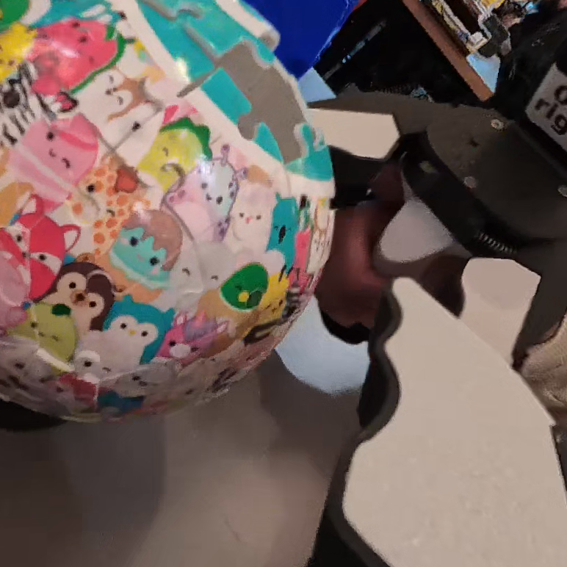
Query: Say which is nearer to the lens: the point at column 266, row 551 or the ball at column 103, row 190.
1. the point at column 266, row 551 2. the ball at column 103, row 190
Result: 2.
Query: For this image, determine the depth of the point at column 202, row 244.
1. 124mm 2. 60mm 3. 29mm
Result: 1.
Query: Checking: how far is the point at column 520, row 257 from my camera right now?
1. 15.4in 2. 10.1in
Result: 2.
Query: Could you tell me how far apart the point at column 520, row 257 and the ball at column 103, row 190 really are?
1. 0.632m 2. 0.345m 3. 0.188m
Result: 3.
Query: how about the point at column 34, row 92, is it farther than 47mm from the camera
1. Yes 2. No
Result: 1.
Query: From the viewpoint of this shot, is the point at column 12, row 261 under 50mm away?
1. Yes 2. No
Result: 2.
